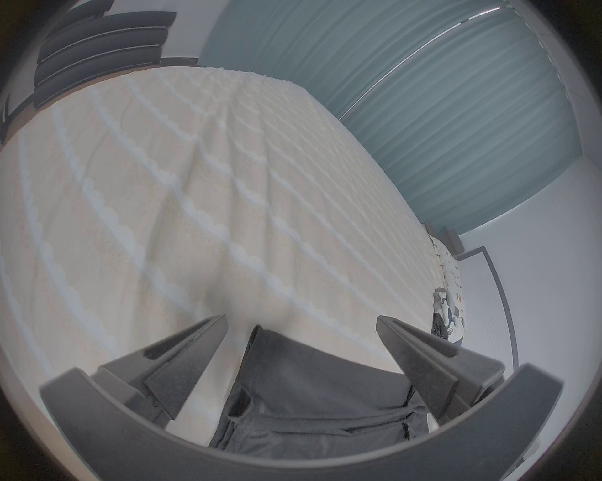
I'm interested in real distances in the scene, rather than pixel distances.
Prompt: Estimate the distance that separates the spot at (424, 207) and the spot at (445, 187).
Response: 0.288 metres

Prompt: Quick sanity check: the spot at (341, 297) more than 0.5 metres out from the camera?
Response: no

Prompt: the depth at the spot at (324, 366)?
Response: 0.169 metres

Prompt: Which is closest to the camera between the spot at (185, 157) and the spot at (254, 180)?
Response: the spot at (185, 157)

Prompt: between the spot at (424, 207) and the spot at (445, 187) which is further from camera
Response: the spot at (424, 207)

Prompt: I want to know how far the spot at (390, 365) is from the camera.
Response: 0.258 metres

